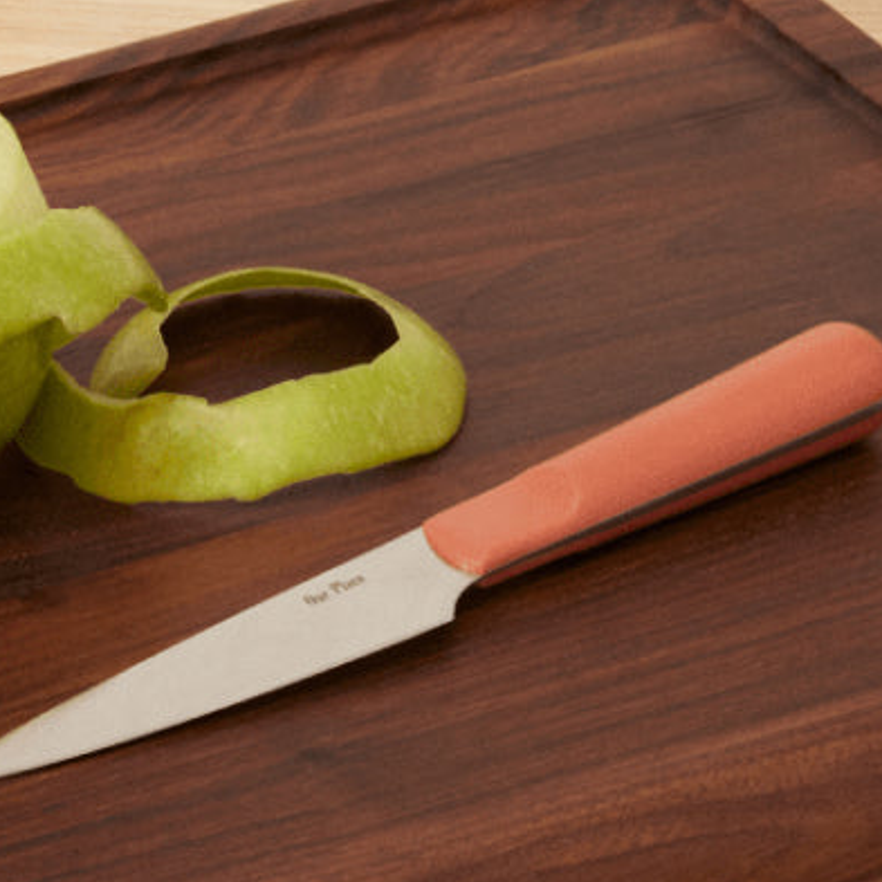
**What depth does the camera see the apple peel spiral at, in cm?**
around 68.8 cm

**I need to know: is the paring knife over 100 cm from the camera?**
no

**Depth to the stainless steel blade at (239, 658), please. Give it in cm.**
around 64.2 cm

